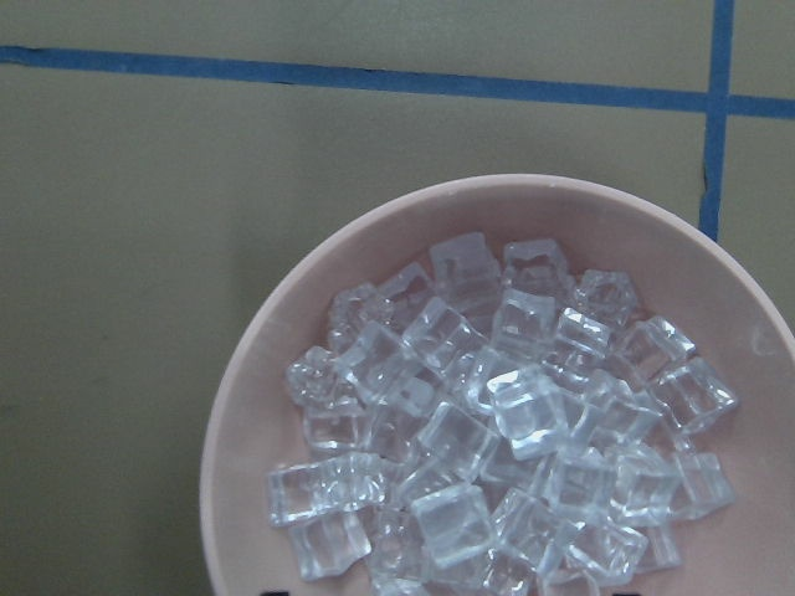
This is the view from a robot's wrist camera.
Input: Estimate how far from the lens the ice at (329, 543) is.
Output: 22.5 centimetres
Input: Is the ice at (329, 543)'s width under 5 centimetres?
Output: yep
